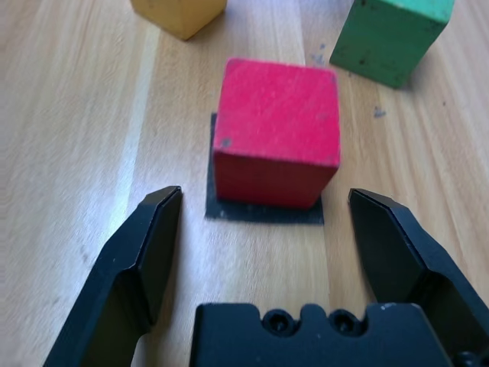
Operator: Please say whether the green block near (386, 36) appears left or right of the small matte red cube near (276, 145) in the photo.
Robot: right
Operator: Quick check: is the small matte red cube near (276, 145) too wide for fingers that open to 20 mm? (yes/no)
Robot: yes
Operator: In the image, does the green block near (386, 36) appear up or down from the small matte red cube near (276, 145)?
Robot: up
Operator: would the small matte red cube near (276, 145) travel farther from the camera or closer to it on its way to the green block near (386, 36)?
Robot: farther
